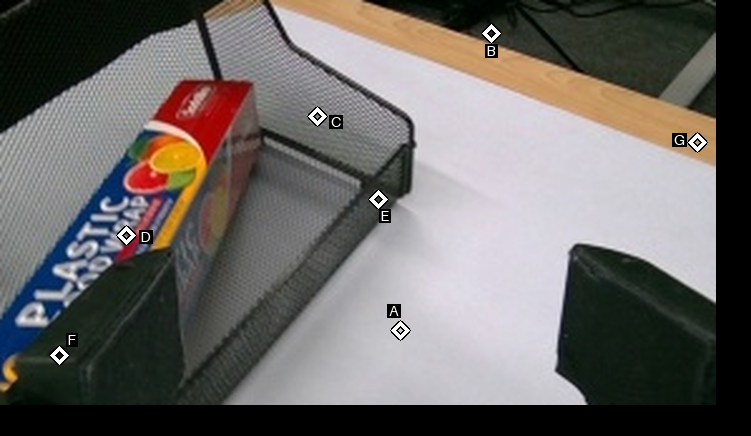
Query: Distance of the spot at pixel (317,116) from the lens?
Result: Looks like 37.3 centimeters.
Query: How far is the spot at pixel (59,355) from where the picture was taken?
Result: 6.3 centimeters or so.
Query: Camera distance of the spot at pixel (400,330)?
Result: It's 31.8 centimeters away.
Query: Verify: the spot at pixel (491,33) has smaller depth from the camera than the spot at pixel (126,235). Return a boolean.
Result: False
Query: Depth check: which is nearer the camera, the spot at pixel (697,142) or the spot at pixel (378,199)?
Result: The spot at pixel (378,199) is nearer.
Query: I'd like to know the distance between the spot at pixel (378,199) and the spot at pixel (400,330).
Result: roughly 8.0 centimeters
